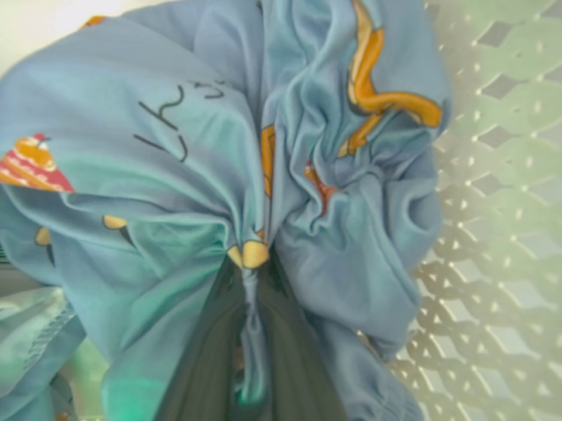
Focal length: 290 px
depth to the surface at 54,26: 0.099 m
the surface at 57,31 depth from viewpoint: 0.100 m
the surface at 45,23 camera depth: 0.097 m
